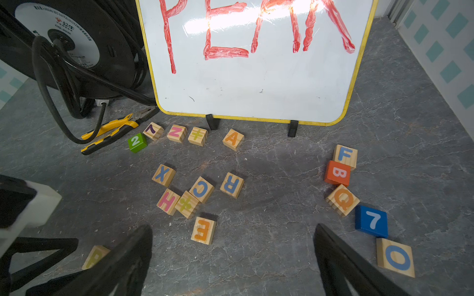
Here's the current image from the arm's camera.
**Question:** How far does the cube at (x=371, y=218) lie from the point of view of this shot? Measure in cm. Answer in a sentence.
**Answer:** The cube at (x=371, y=218) sits 21.9 centimeters from the camera.

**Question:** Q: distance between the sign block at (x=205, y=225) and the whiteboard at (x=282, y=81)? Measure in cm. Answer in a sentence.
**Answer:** A straight line from the sign block at (x=205, y=225) to the whiteboard at (x=282, y=81) would be 24.7 centimeters long.

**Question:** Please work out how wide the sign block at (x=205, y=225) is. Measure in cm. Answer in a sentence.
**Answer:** A grasp on the sign block at (x=205, y=225) requires a jaw opening of about 3.1 centimeters.

